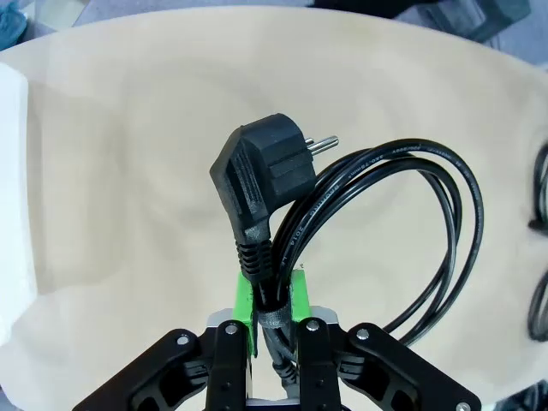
Find the depth of the spot at pixel (313, 357). Report lengths in centimetres. Answer in JSON.
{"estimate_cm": 9.1}

Depth of the plug at (256, 171) from the viewer (centimetres)? Answer in JSON.
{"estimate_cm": 11.7}

Find the depth of the spot at pixel (180, 193). Report lengths in centimetres. Answer in JSON.
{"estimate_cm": 30.8}

which one is more distant the spot at pixel (318, 356) or the spot at pixel (464, 229)
Answer in JSON.
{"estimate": "spot at pixel (464, 229)"}

Less than 47 cm from the camera: is that where the spot at pixel (116, 254) is? Answer in JSON.
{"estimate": true}

